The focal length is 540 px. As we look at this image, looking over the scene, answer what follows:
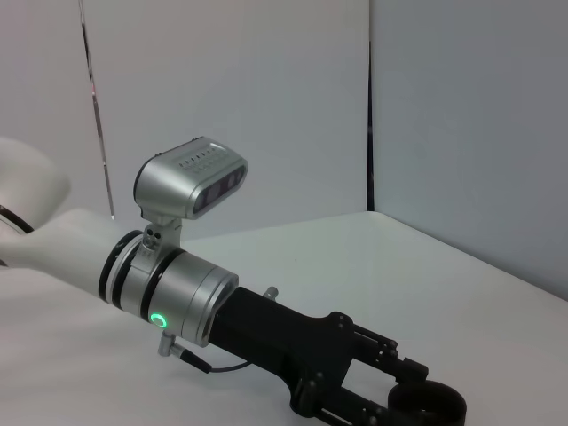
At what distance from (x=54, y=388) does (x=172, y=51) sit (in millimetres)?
446

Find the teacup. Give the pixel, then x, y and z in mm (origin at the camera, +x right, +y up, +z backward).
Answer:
[430,406], at (97, -132, -372)

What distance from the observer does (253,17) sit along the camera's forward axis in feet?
2.43

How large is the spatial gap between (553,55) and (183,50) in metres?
0.44

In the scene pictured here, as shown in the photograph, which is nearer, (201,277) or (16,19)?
(201,277)

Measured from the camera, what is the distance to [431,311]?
0.55 m

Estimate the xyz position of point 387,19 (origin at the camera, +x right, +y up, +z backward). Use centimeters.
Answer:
(14.0, 28.0, -78.1)

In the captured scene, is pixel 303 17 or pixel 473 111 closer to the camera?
pixel 473 111

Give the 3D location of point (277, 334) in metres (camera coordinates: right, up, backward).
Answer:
(-0.008, -0.080, -0.358)

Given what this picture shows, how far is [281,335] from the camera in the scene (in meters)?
0.36

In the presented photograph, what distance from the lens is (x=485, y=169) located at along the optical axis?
0.66m

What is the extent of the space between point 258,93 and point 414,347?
0.44m

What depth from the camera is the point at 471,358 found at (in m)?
0.47

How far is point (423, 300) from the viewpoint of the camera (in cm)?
58.0

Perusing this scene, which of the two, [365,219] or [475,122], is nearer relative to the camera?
[475,122]

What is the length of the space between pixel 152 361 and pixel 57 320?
0.483ft

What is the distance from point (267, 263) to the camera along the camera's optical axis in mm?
700

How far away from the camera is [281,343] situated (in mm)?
352
